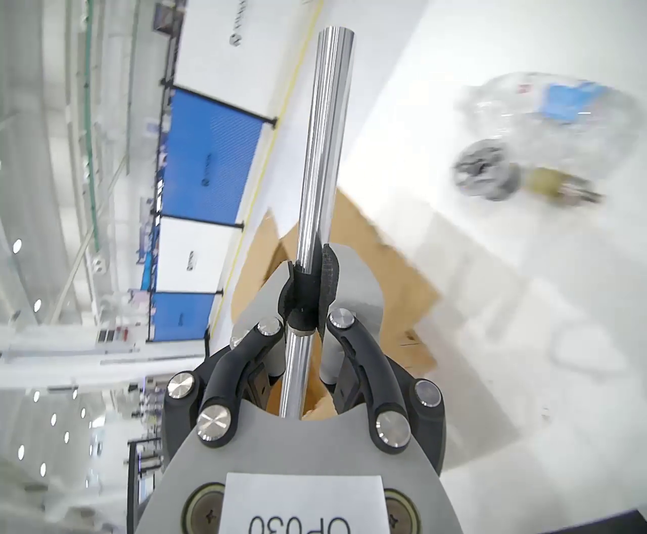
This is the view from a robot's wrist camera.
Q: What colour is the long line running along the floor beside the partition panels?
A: Yellow
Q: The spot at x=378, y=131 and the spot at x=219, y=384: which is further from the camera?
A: It would be the spot at x=378, y=131.
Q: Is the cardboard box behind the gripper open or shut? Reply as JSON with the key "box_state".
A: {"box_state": "open"}
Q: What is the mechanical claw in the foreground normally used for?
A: Gripping and holding objects
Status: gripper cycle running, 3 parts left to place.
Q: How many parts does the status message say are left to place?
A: 3 parts
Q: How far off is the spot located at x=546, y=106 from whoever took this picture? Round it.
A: Around 19 centimetres.
